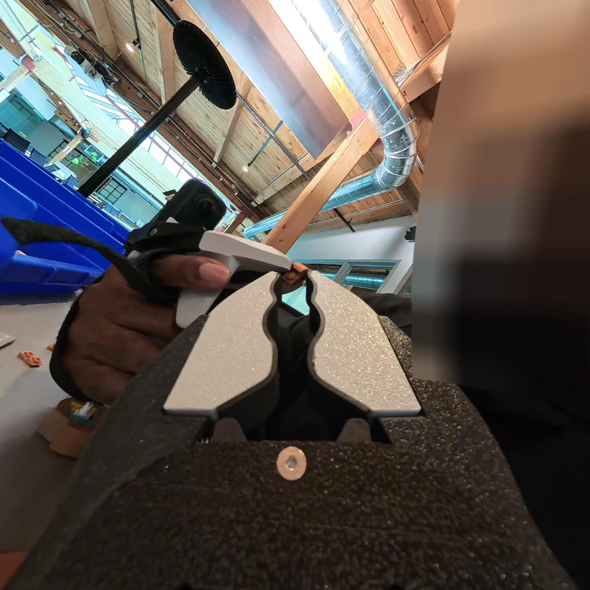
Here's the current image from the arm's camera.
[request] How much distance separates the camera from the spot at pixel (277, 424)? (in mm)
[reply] 372mm
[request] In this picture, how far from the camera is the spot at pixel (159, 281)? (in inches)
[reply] 6in
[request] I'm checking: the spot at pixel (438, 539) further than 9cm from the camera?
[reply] no
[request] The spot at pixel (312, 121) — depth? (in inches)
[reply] 88in
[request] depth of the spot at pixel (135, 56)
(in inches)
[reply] 166in
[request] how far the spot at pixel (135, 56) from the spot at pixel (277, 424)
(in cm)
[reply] 635cm
